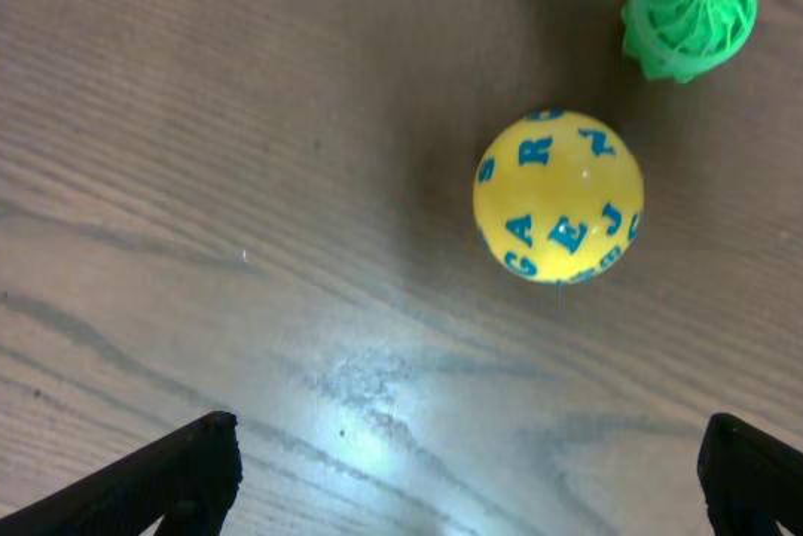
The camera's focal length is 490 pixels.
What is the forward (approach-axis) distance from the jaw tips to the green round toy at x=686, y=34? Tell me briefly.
Something like 14.8 cm.

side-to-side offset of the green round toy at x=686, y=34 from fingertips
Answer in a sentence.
It's 9.2 cm to the right.

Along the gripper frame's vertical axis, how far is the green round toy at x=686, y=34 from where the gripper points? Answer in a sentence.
Go 7.2 cm up.

